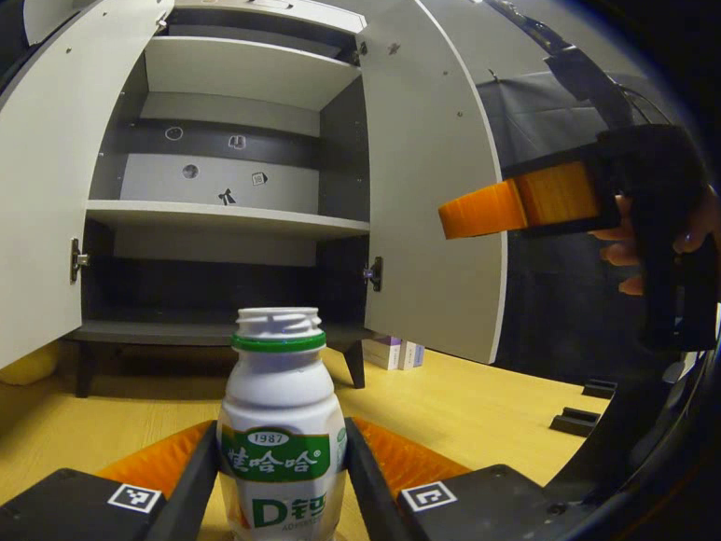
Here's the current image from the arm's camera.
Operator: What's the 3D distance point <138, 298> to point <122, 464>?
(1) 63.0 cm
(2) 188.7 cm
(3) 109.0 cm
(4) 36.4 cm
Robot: 1
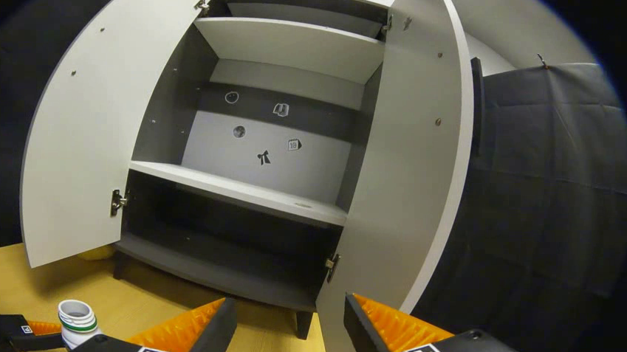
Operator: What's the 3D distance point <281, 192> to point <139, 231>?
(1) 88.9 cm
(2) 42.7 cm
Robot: 2
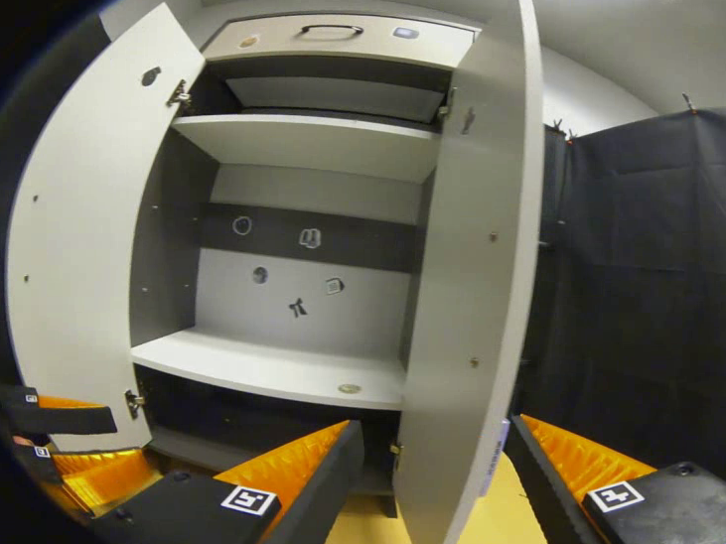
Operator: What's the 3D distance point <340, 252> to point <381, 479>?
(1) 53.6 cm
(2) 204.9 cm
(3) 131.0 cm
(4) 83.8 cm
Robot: 1
